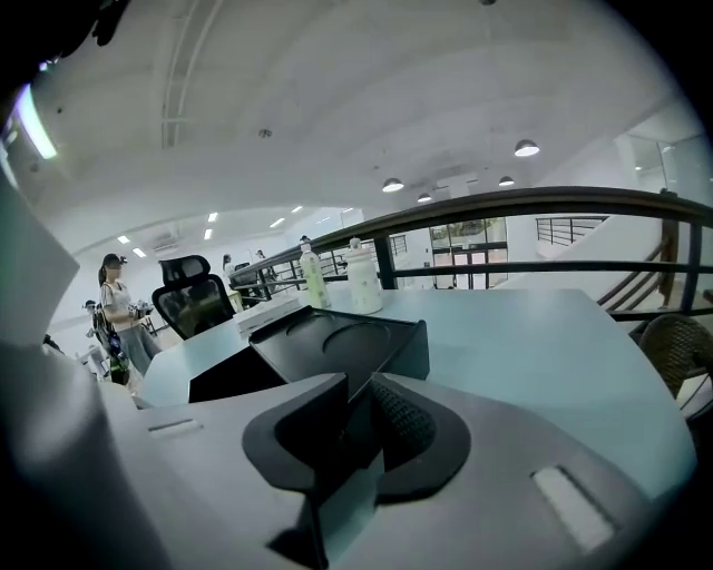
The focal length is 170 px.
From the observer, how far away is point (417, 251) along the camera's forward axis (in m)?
6.737

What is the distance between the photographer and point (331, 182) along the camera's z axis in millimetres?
3764

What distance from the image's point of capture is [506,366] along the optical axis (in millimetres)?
172

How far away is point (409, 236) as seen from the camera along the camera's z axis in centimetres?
667.4

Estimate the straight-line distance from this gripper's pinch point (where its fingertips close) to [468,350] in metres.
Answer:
0.227

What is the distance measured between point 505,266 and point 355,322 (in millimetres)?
557

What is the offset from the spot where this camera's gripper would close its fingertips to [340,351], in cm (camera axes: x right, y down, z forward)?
(-1.2, 2.0, 7.8)

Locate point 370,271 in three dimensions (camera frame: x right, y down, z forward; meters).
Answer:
(0.033, -0.041, 0.411)

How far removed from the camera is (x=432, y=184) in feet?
15.548

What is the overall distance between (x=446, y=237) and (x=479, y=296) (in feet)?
21.243

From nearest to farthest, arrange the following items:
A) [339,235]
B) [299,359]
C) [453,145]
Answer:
[299,359], [339,235], [453,145]

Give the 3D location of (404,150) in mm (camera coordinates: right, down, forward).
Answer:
(1228, -3528, 3534)

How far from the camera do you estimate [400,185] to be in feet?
11.232

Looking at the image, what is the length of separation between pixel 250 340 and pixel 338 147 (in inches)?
178.98

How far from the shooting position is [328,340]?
214 millimetres

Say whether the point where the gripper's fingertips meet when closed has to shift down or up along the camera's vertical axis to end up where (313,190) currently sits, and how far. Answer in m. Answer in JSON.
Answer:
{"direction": "up", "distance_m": 2.280}

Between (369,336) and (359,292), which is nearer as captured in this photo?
(369,336)

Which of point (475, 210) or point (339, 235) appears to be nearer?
point (475, 210)

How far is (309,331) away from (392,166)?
533.9 centimetres

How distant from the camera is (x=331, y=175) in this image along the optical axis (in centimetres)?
371.3

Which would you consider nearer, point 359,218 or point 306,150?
point 306,150

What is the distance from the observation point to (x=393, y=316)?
0.404 metres

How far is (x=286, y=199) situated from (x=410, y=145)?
128.88 inches

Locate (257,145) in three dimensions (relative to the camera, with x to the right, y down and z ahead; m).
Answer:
(-1.858, -2.670, 2.304)

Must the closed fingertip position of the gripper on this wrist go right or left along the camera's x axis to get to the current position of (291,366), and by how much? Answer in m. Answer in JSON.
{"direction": "left", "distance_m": 0.065}

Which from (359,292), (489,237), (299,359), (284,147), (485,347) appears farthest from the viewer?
(489,237)

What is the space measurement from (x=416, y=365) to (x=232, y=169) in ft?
11.932
